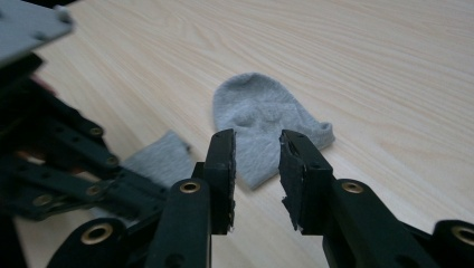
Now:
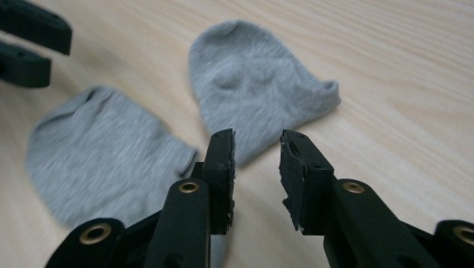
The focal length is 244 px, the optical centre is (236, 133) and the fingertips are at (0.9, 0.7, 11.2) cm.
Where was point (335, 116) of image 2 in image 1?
[331, 151]
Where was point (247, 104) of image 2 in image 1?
[259, 139]
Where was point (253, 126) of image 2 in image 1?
[264, 156]
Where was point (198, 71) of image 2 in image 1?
[220, 111]
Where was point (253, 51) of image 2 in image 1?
[264, 97]
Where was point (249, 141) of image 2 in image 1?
[261, 168]
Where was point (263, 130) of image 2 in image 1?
[272, 159]
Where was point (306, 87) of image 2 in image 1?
[307, 127]
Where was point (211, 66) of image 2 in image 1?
[231, 107]
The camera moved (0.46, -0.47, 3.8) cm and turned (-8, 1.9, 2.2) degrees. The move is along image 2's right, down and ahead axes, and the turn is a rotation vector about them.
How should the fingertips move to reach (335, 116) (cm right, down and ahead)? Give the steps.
Same point in image 1: (331, 151)
Lens distortion: small
With the camera's turn undone = (331, 151) rotated by (8, -1.9, -2.2) degrees = (322, 113)
Parallax in x = 322 - 335 = -13 px
Pixels from centre = 322 - 236 = 86 px
Depth = (focal length * move right - pixels from centre * move ahead) / parallax = (244 * 0.46 - 86 * 3.8) / (-13) = (112.24 - 326.8) / (-13) = -214.56 / (-13) = 16.5 cm
Right of the camera = (x - centre x) * depth / focal length = (335 - 236) * 16.5 / 244 = 6.7 cm
Down from the camera = (y - centre y) * depth / focal length = (116 - 133) * 16.5 / 244 = -1.1 cm
From the fingertips = (right, down, depth) - fingertips = (6.7, -1.1, 16.5) - (0.9, 0.7, 11.2) = (5.8, -1.8, 5.3) cm
Is that point where the fingertips would close? no
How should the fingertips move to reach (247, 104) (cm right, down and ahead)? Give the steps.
Same point in image 1: (259, 139)
Lens distortion: small
With the camera's turn undone = (259, 139) rotated by (8, -1.9, -2.2) degrees = (251, 104)
Parallax in x = 251 - 247 = 4 px, too small to triangulate
Depth ~ 15.6 cm
Right of the camera = (x - centre x) * depth / focal length = (247 - 236) * 15.6 / 244 = 0.7 cm
Down from the camera = (y - centre y) * depth / focal length = (104 - 133) * 15.6 / 244 = -1.9 cm
From the fingertips = (right, down, depth) - fingertips = (0.7, -1.9, 15.6) - (0.9, 0.7, 11.2) = (-0.2, -2.6, 4.4) cm
Is that point where the fingertips would close? no
